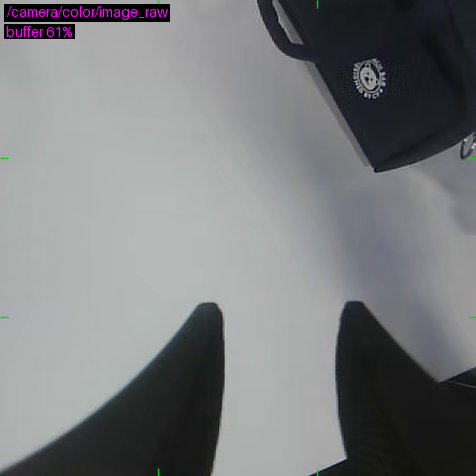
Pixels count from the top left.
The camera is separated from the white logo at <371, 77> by 42.1 cm.
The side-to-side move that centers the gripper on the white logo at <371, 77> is 7.4 cm to the right.
